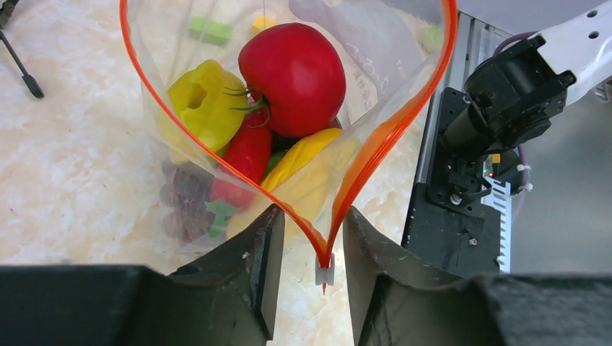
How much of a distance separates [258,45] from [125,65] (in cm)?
26.3

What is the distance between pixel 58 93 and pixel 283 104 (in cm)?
29.6

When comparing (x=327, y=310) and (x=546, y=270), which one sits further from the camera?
(x=546, y=270)

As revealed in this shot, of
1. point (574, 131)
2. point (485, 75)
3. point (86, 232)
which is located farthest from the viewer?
point (574, 131)

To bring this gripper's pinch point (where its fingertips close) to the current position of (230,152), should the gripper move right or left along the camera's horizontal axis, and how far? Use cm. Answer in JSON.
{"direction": "left", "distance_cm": 5.6}

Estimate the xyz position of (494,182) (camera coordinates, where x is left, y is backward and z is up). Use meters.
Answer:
(-0.245, -0.414, -0.013)

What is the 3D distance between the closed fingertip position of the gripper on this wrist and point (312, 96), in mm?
82

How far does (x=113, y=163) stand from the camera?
0.316m

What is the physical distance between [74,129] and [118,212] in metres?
0.107

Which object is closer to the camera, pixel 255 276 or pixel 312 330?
pixel 255 276

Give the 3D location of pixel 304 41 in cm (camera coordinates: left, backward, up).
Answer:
(0.4, -19.2, 8.2)

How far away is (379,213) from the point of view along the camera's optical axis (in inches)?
14.14

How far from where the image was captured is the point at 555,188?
43.2cm

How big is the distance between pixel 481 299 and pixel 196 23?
45.8 centimetres

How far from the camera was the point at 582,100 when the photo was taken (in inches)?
21.12

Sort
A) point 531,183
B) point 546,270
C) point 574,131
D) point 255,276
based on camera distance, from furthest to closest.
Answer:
point 574,131 → point 531,183 → point 546,270 → point 255,276

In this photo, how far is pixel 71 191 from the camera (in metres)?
0.295

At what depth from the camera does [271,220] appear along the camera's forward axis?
11.9 cm

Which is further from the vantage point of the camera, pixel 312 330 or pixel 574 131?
pixel 574 131

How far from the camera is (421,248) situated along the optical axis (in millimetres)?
348

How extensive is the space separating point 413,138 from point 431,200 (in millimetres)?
93

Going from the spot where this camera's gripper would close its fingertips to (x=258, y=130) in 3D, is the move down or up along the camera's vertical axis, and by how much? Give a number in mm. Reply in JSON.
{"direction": "up", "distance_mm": 49}

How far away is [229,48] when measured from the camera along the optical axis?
0.418 m

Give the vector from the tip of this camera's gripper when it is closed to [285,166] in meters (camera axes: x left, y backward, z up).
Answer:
(0.017, -0.057, 0.024)

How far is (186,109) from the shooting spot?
8.01 inches

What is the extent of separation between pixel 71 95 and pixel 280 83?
0.939ft

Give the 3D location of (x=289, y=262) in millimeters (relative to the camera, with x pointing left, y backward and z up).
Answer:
(21, -314, -89)
